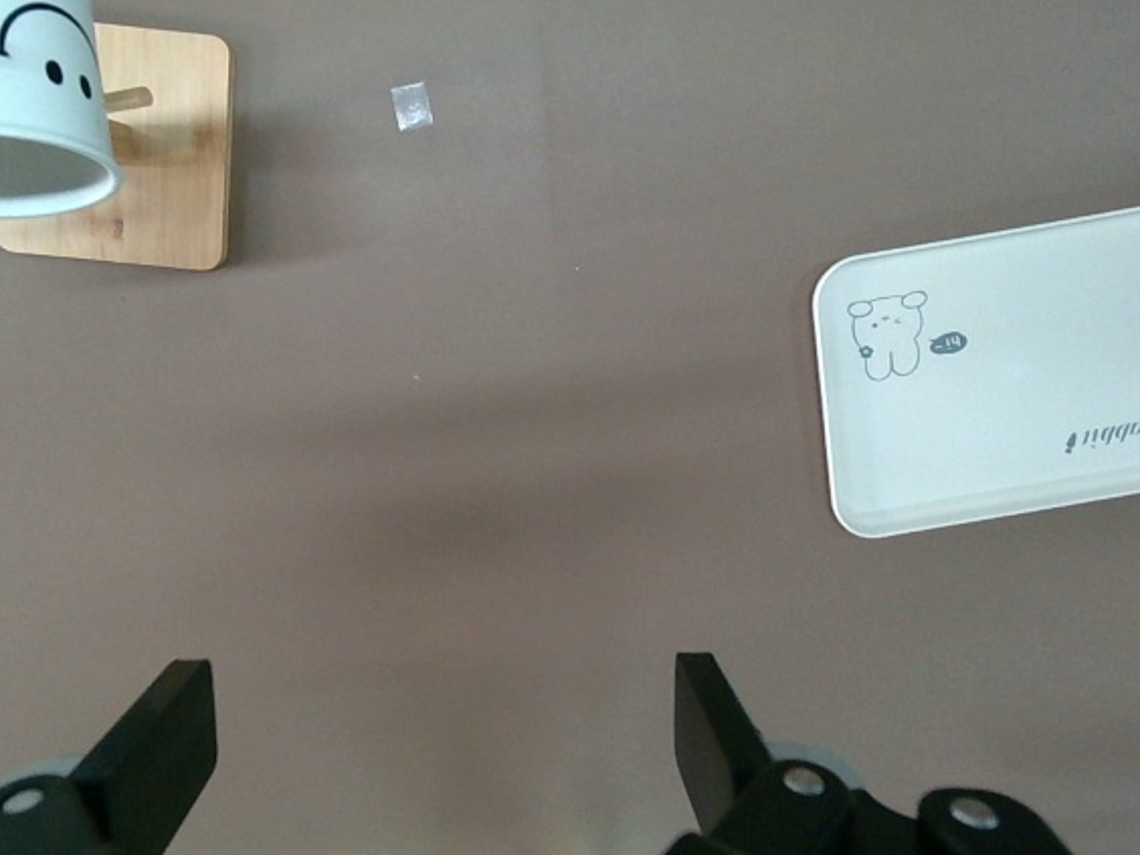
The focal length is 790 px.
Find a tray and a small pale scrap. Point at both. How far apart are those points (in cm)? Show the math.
Tray: pixel (981, 358), depth ≈ 58.4 cm
Small pale scrap: pixel (415, 116), depth ≈ 54.9 cm
Difference in the image plane ≈ 45.4 cm
Depth difference = 58.4 - 54.9 = 3.5 cm
Straight-line distance = √(difference in the image plane² + depth difference²) = √(45.4² + 3.5²) = 45.5 cm
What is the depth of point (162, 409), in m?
0.582
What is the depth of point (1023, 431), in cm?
59.4
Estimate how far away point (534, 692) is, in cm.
62.6
